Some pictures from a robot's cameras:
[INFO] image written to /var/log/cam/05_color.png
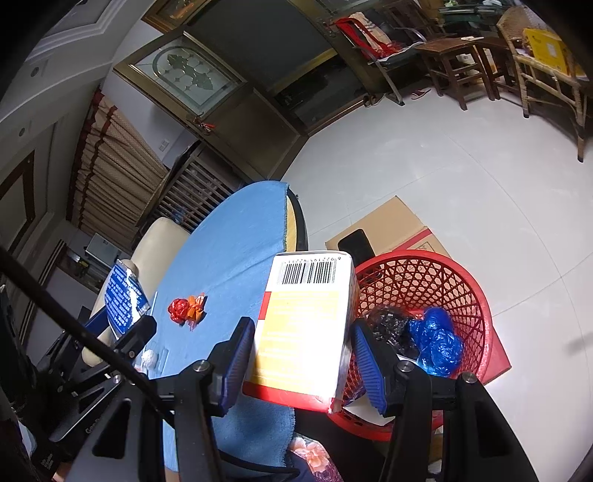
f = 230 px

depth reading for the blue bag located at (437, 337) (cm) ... 27
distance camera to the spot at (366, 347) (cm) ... 9
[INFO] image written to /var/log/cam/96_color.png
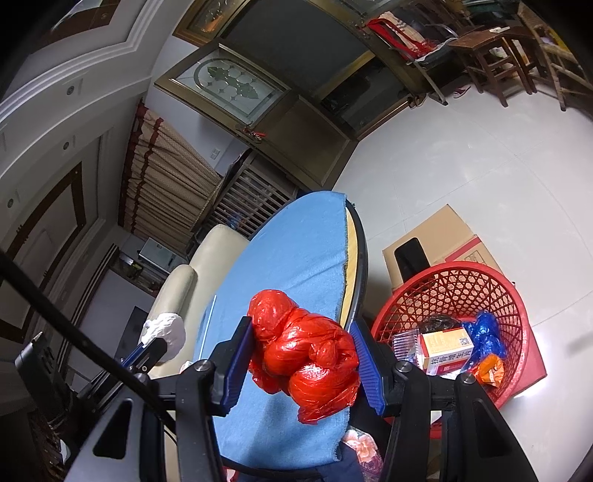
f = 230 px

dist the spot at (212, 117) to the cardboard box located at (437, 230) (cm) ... 200
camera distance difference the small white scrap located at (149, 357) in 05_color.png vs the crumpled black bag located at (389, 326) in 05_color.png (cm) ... 19
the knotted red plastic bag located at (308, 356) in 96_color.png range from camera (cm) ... 12
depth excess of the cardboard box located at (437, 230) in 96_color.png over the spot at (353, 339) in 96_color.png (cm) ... 36
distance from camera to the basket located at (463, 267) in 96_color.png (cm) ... 27
